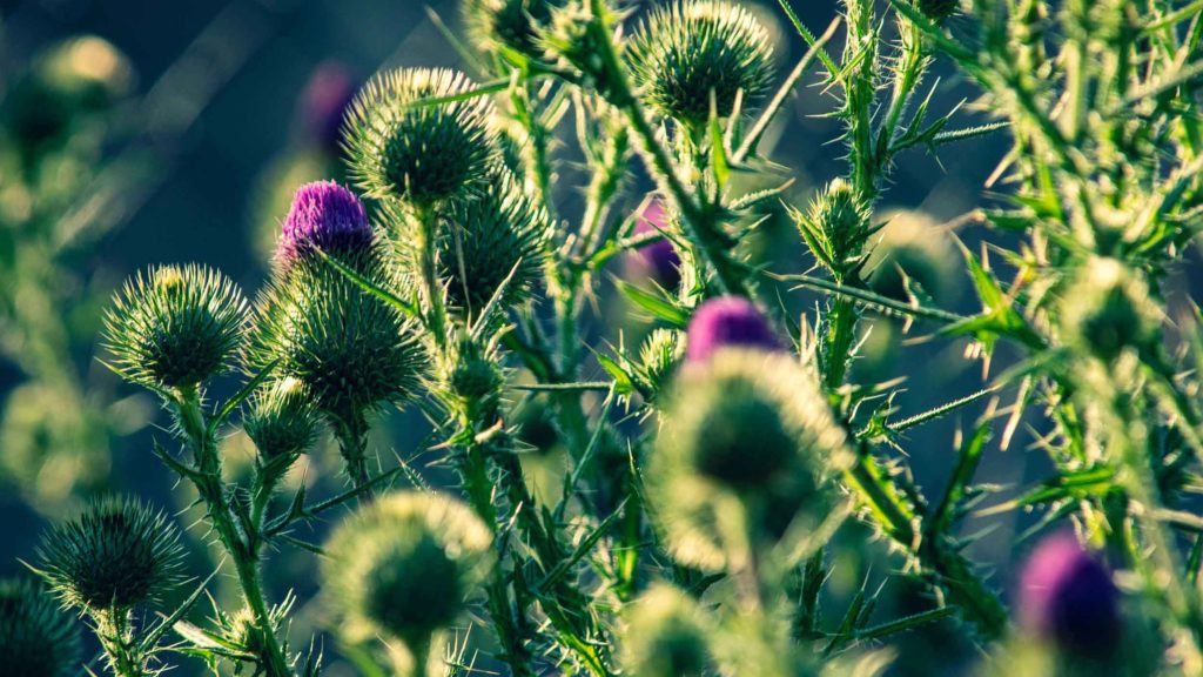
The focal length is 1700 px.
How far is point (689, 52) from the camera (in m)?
0.47
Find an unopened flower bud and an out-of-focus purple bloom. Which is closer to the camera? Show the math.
Unopened flower bud: at (112, 557), depth ≈ 43.9 cm
Out-of-focus purple bloom: at (1069, 597), depth ≈ 31.5 cm
Compare the depths: 31.5 < 43.9
Closer: out-of-focus purple bloom
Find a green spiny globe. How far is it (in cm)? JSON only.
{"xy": [740, 449], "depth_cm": 30.6}
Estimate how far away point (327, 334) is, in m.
0.46
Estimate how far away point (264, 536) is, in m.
0.43
